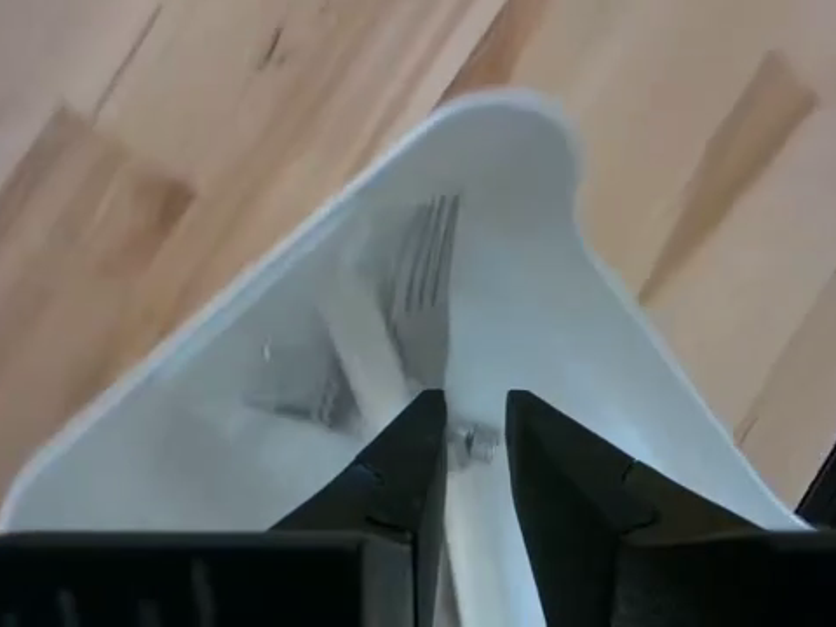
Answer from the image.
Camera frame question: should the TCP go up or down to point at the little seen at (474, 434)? down
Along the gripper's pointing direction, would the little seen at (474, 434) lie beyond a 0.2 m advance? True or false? false
